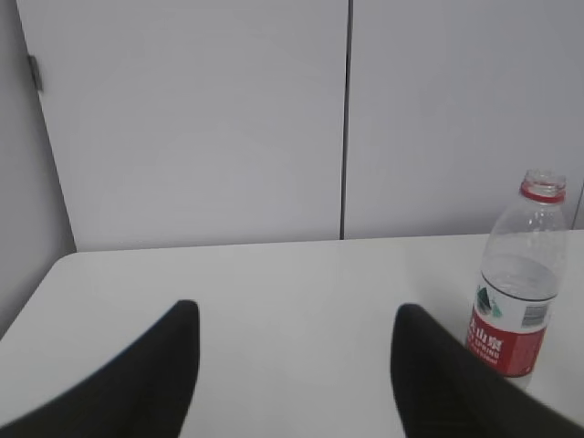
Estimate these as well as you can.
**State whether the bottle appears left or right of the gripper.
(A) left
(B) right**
B

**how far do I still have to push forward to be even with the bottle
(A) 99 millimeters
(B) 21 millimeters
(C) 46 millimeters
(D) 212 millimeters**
D

